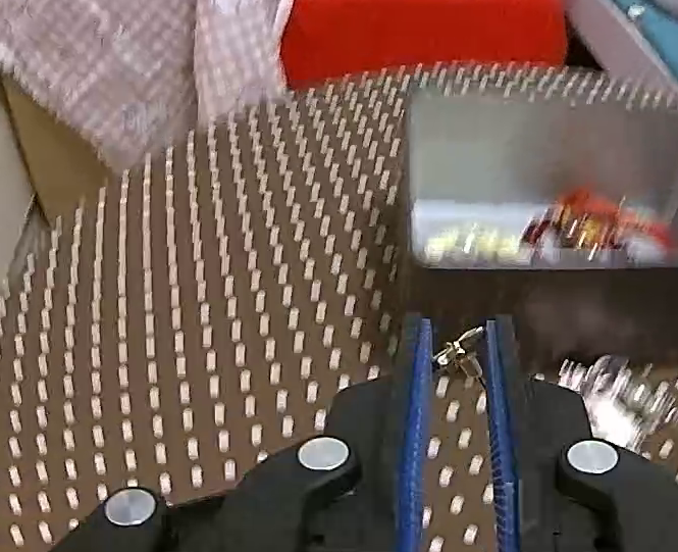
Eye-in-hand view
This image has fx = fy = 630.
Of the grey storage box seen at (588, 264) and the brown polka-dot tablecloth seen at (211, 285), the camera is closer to the grey storage box.
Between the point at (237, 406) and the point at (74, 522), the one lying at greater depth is the point at (237, 406).
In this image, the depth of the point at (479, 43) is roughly 137.1 centimetres.
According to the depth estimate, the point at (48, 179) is 113.2 centimetres from the camera.
